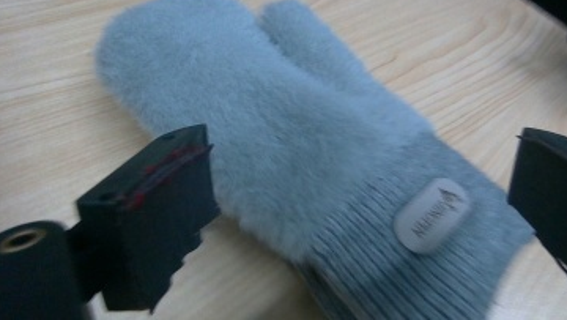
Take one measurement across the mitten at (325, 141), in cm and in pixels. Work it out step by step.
True span ≈ 9.2 cm
Edge pixels: (244, 229), (380, 84)
Span in the image = √((380 - 244)² + (229 - 84)²) = 199 px
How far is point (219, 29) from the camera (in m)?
0.17
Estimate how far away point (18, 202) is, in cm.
15.0
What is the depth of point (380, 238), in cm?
11.3
